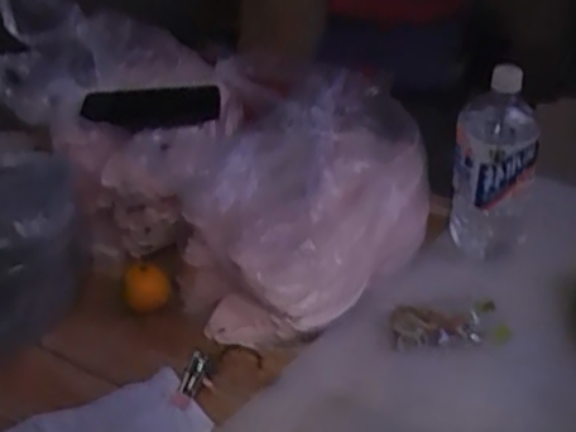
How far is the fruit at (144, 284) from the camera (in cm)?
81.2
